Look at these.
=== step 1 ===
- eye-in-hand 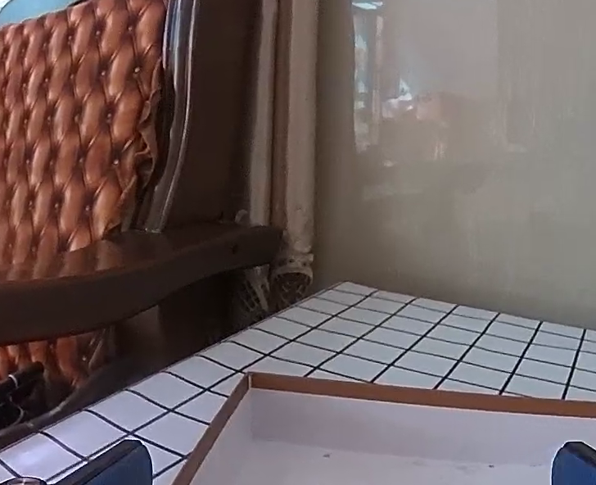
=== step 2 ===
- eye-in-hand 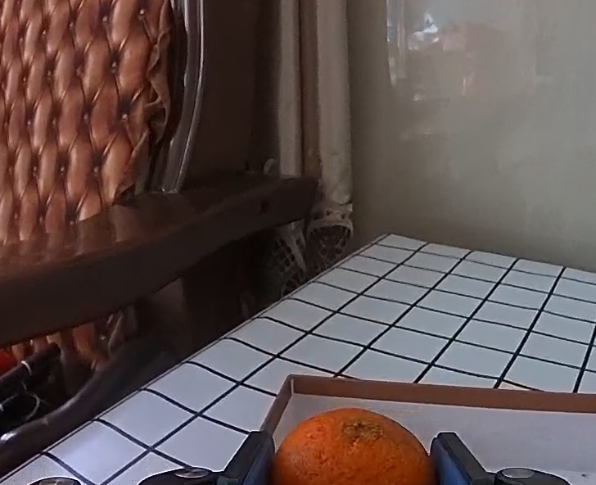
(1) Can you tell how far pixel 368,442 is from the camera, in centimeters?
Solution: 12.7 cm
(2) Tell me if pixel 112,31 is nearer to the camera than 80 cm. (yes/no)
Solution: yes
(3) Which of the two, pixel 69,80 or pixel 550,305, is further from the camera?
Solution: pixel 69,80
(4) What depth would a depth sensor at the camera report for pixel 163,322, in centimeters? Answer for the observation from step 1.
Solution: 59.4 cm
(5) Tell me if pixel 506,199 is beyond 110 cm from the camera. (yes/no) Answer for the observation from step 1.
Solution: no
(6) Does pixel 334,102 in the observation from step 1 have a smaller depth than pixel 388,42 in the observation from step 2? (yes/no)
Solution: no
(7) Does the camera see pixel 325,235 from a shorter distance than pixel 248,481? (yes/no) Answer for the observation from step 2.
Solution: no
